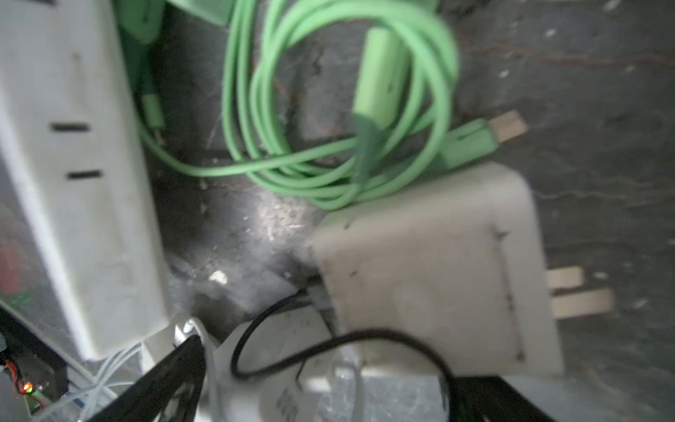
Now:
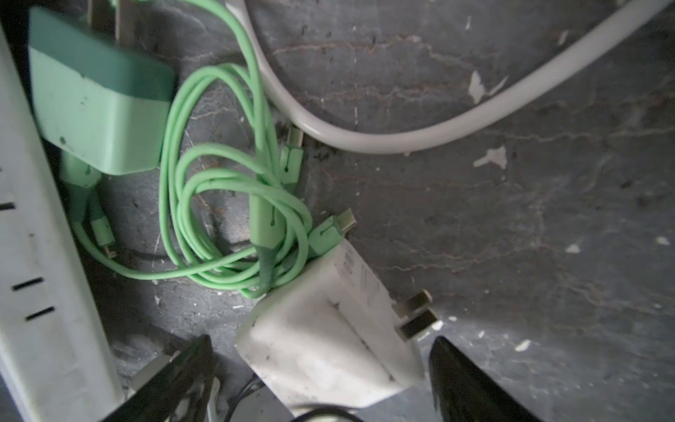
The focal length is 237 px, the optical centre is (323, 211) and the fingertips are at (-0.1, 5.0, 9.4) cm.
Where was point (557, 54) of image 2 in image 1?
out of view
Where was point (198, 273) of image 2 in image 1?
[262, 170]
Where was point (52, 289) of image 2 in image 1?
[100, 146]
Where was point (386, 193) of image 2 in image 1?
[553, 74]
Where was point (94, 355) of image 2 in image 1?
[144, 250]
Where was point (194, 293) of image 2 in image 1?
[247, 203]
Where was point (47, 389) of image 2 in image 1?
[91, 277]
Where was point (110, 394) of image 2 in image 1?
[160, 305]
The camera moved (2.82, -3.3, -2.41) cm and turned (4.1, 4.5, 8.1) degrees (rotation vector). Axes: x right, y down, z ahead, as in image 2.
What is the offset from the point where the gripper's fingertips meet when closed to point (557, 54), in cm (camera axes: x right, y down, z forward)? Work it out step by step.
Same point in image 1: out of view, so can't triangulate
Estimated depth ≈ 7.7 cm
Right of the camera ≈ 7.6 cm
Down from the camera ≈ -4.8 cm
From the fingertips = (right, down, depth) − fingertips = (7.6, -4.8, 7.7) − (-0.1, 5.0, 9.4) = (7.7, -9.8, -1.7) cm
Is that point where the fingertips would close? no
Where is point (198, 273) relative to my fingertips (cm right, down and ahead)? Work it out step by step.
Same point in image 1: (262, 170)
Lens distortion: small, but non-square pixels can throw off triangulation
Estimated depth ≈ 11.6 cm
Right of the camera ≈ -6.1 cm
Down from the camera ≈ 2.8 cm
From the fingertips = (right, down, depth) − fingertips = (-6.1, 2.8, 11.6) − (-0.1, 5.0, 9.4) = (-6.0, -2.2, 2.2) cm
Is that point where the fingertips would close? no
